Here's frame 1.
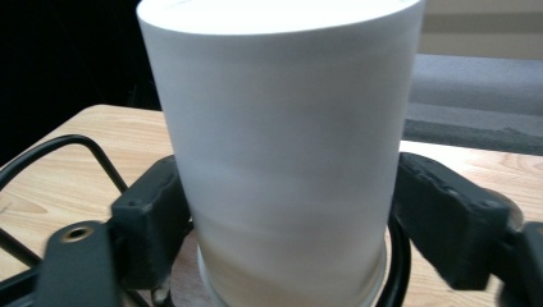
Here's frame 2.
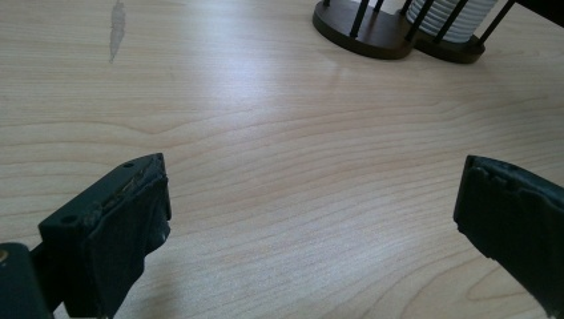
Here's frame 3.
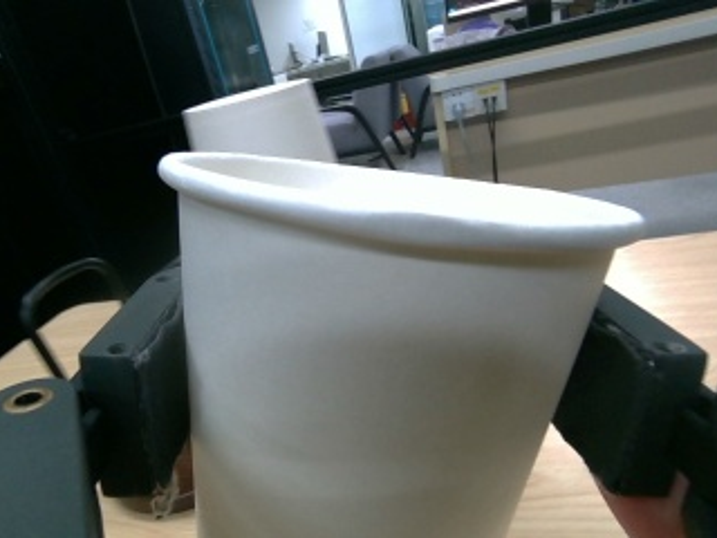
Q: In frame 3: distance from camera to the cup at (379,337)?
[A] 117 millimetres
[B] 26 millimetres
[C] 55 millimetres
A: [C] 55 millimetres
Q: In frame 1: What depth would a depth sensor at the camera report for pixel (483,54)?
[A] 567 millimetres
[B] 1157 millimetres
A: [B] 1157 millimetres
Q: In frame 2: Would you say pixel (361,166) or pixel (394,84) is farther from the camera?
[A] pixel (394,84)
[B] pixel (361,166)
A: [A] pixel (394,84)
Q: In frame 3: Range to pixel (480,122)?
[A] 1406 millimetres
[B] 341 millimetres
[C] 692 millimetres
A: [A] 1406 millimetres
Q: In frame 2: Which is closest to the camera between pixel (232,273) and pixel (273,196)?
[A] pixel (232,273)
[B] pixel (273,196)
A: [A] pixel (232,273)
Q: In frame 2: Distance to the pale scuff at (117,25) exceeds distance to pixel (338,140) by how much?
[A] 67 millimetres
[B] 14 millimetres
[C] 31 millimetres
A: [C] 31 millimetres
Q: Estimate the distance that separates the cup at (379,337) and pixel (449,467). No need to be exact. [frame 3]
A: 23 millimetres
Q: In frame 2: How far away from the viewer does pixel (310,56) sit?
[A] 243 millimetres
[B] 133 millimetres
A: [A] 243 millimetres
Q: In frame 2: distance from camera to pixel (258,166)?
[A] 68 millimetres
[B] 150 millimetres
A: [B] 150 millimetres
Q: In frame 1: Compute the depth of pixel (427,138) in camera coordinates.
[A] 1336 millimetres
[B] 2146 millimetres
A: [A] 1336 millimetres
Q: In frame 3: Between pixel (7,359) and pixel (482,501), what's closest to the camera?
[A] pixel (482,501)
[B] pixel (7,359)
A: [A] pixel (482,501)
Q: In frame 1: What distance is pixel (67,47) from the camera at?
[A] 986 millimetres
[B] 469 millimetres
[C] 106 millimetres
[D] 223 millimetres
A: [A] 986 millimetres
